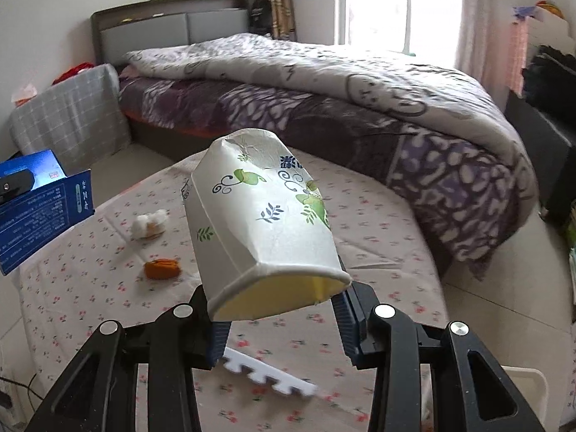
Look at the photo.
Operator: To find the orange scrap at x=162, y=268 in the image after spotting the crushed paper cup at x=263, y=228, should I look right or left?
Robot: Left.
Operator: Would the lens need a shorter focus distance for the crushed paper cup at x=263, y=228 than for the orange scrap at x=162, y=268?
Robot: Yes.
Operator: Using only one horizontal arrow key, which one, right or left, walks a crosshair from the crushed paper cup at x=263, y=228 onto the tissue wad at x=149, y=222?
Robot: Left.
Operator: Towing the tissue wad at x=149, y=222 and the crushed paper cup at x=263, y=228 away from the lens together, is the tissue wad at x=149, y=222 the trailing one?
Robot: No.
